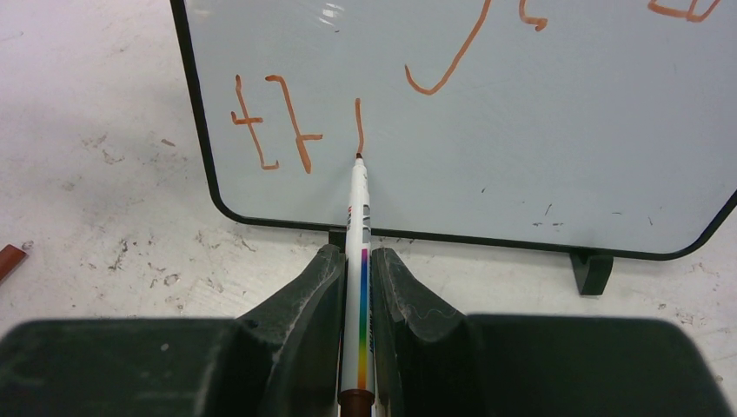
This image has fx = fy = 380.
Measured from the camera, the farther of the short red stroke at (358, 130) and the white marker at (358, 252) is the short red stroke.
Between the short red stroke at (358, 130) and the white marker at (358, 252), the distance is 7.3 centimetres.
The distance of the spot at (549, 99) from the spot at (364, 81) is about 8.7 centimetres.
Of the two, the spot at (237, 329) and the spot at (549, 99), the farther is the spot at (549, 99).
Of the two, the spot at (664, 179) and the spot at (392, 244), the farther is the spot at (392, 244).
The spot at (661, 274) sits 25.0 centimetres from the camera.
